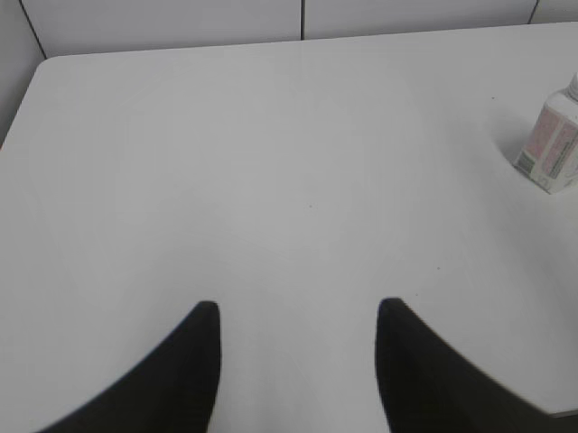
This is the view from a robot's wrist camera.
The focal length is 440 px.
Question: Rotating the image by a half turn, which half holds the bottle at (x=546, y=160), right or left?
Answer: Left.

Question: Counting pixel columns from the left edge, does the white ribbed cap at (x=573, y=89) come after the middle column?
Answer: Yes.

